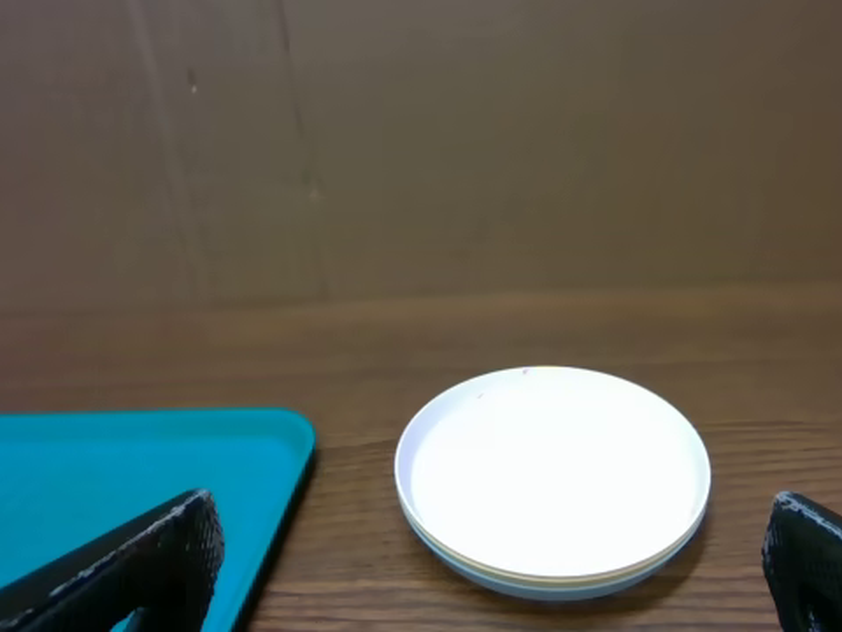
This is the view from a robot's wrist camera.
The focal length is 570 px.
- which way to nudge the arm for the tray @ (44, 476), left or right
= left
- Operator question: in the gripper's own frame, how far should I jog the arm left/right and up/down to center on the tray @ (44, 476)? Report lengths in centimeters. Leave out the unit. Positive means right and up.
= (-30.4, -18.9)
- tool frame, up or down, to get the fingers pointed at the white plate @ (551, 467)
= down
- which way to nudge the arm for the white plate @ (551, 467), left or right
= right
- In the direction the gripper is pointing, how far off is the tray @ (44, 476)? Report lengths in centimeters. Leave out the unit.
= 22.9
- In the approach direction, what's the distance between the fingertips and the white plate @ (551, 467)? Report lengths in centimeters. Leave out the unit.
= 21.3
